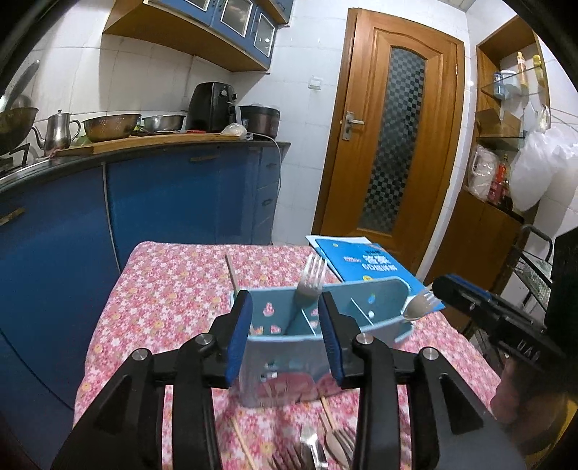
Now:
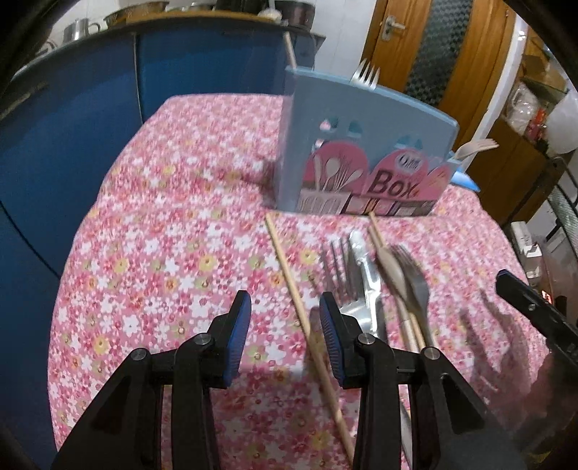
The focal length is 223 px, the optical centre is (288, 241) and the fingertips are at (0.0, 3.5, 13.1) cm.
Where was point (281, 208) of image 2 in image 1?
[244, 403]
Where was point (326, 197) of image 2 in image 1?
[279, 399]
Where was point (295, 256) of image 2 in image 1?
[257, 449]
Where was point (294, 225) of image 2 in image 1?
[255, 422]
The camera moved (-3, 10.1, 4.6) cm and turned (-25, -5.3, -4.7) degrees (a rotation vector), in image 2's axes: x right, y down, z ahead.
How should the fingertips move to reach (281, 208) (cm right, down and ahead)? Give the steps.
Match in image 1: (244, 403)
Lens distortion: too large to triangulate
Depth by eye ≈ 19.6 cm
Right of the camera = (x - centre x) * depth / focal length = (281 - 288) * 19.6 / 223 = -0.6 cm
Down from the camera = (y - centre y) * depth / focal length = (208 - 241) * 19.6 / 223 = -2.9 cm
From the fingertips = (right, down, depth) - fingertips = (-0.6, -2.9, 19.6) - (0.0, 3.5, 13.1) = (-0.6, -6.4, 6.5) cm
Between the fingers? no
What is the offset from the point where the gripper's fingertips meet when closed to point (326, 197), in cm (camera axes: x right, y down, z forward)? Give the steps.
Match in image 1: (279, 399)
Lens distortion: too large to triangulate
Depth by eye ≈ 18.0 cm
Right of the camera ≈ 3.1 cm
Down from the camera ≈ -3.7 cm
From the fingertips = (right, down, depth) - fingertips = (3.1, -3.7, 18.0) - (0.0, 3.5, 13.1) = (3.1, -7.2, 4.9) cm
Between the fingers? no
